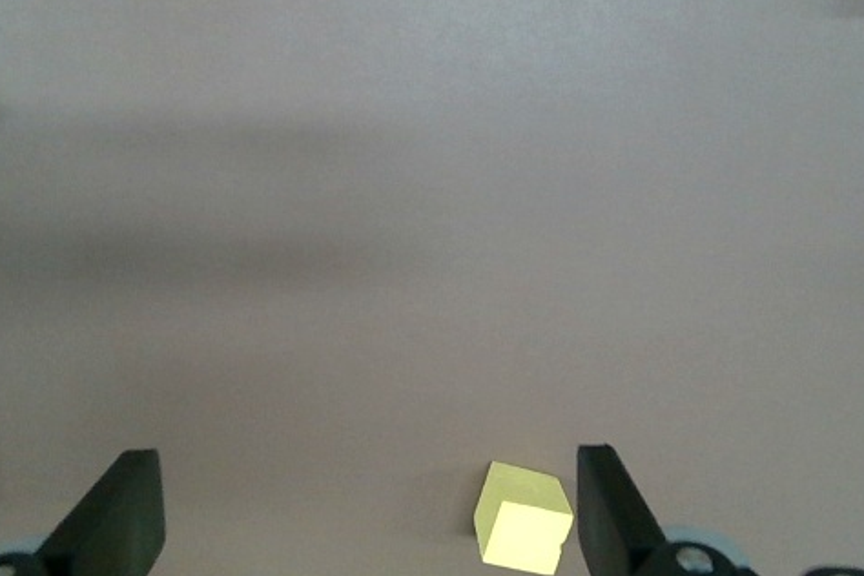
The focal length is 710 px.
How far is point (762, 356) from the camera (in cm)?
61.2
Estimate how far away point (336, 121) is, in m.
0.557
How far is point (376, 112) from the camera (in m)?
0.557
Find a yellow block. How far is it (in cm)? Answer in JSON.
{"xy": [522, 516], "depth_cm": 57.0}
